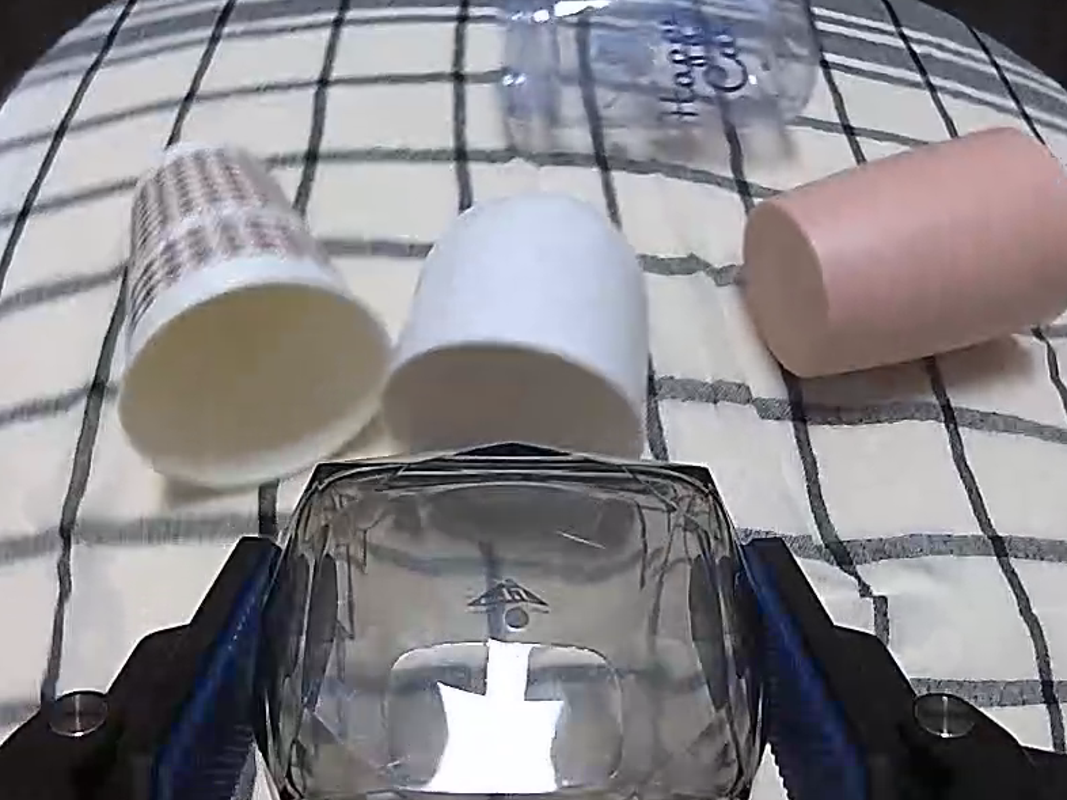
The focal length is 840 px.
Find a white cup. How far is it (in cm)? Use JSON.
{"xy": [527, 323], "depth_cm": 18.9}
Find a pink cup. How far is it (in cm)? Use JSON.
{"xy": [921, 249], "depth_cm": 22.7}
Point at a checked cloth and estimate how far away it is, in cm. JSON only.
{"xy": [995, 588], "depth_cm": 21.7}
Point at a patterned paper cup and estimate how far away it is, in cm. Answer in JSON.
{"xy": [235, 330], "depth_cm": 19.4}
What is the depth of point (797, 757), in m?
0.083
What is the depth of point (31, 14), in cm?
93.6
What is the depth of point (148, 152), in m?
0.317
